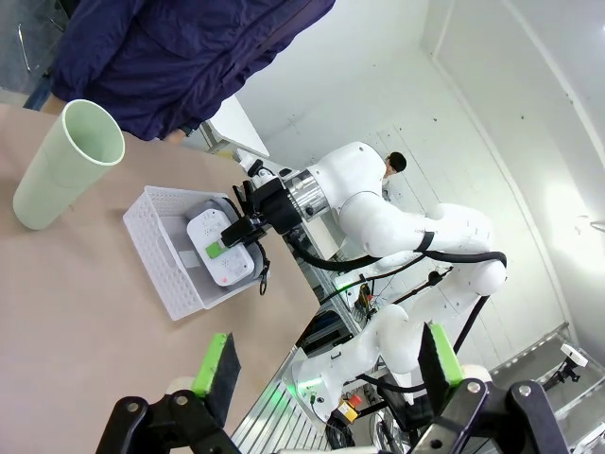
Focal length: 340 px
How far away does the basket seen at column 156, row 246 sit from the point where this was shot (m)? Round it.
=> 0.48m
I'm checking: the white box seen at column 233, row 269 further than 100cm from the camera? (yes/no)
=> no
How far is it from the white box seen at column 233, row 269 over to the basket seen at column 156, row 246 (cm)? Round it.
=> 15cm
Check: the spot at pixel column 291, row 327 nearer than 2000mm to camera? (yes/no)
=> yes
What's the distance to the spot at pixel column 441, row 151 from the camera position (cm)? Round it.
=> 287cm
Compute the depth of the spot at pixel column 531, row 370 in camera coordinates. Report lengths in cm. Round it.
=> 251cm
